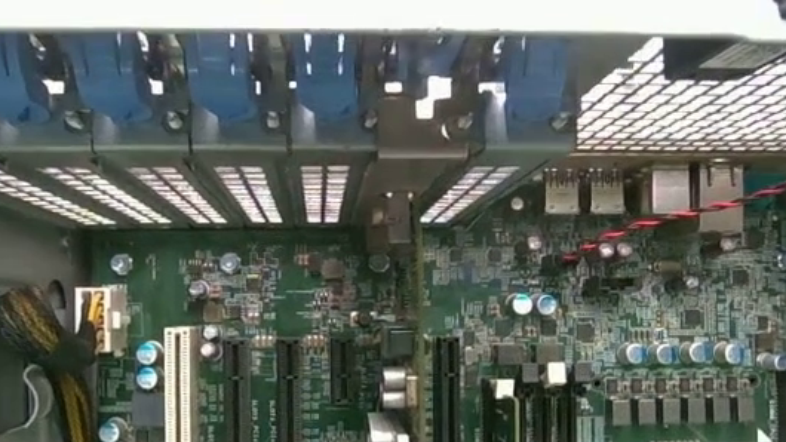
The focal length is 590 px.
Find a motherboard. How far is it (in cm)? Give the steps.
Pixel: (583, 371)
Edges: (106, 357), (784, 398)
Span in the image = sqrt((784 - 106)**2 + (398 - 357)**2) = 679 px
Real span ~ 27.6 cm
Distance = focal length * real span / span in the image = 590 * 27.6 / 679 = 24.0 cm
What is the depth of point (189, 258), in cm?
22.9
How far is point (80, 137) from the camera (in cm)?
12.0
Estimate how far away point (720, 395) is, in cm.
23.8
